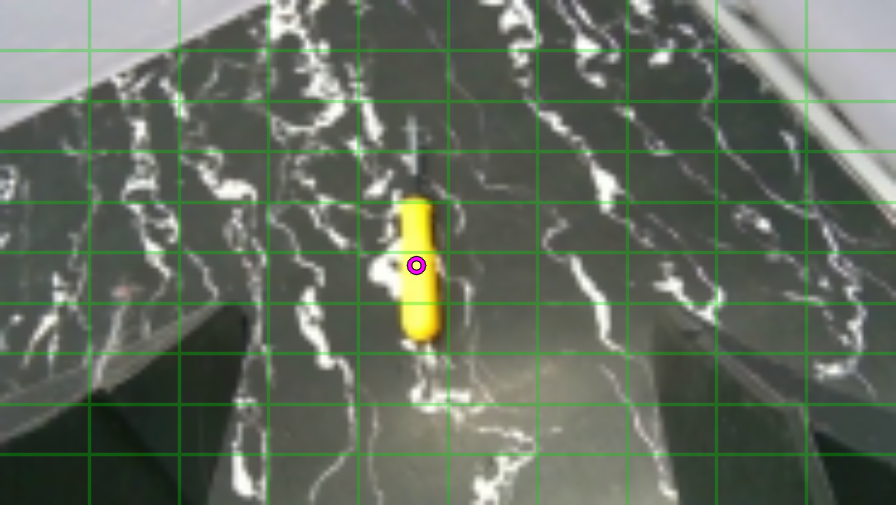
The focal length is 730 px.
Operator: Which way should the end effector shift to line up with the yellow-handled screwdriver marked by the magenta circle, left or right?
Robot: Should be left.
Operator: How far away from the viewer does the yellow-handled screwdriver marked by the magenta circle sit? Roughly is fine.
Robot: The yellow-handled screwdriver marked by the magenta circle sits about 39 centimetres away.
